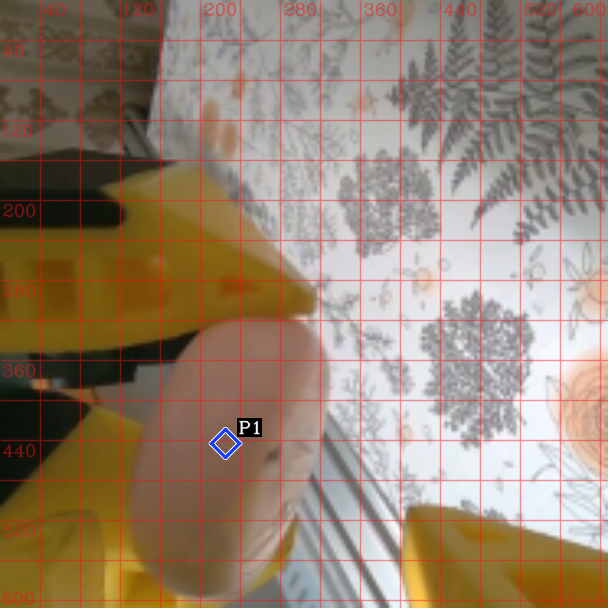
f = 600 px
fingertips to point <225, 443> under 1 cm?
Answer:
No.
